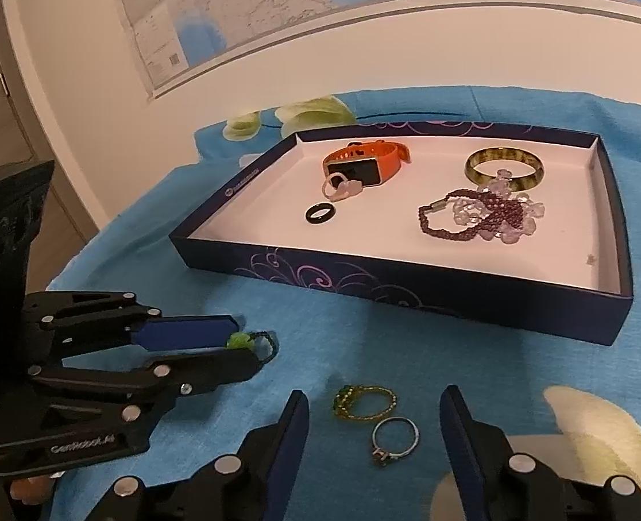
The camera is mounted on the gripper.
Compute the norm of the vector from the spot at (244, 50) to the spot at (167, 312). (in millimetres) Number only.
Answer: 390
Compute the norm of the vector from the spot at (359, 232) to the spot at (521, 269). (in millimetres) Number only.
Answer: 106
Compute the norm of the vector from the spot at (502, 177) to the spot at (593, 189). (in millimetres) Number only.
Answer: 79
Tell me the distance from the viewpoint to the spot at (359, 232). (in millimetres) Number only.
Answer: 232
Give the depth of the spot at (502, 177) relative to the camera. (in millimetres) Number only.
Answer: 199
